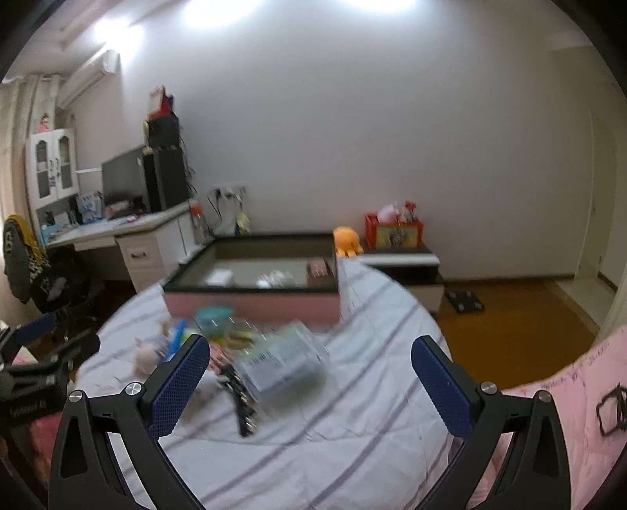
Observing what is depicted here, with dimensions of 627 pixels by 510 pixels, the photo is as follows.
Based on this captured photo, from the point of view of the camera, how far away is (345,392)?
22.6cm

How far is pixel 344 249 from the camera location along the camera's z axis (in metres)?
1.274

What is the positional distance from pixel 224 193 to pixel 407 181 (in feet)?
3.834

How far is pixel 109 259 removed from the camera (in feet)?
5.886

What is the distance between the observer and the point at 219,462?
15.3 cm

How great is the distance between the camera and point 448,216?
4.711ft

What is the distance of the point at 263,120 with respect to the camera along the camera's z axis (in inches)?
49.01

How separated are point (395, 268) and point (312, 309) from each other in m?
1.009

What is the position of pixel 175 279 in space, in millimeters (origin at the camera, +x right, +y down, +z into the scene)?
(-231, 18, 376)

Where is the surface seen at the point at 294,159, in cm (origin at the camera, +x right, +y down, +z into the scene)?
(-8.6, -65.5, 135.2)

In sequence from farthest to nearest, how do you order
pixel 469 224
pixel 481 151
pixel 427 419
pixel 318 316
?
pixel 469 224 > pixel 481 151 > pixel 318 316 > pixel 427 419

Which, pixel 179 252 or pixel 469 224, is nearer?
pixel 179 252

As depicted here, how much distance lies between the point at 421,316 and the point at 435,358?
0.894ft

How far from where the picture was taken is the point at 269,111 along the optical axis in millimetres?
1221

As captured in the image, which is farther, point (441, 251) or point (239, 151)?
point (441, 251)

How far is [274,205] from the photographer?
1481 mm

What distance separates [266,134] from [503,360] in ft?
6.270

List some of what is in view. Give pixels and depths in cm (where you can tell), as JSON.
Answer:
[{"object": "pink tray", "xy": [251, 306], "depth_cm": 33.2}, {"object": "clear plastic box", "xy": [284, 363]}, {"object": "black clip", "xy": [242, 404], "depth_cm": 20.9}]
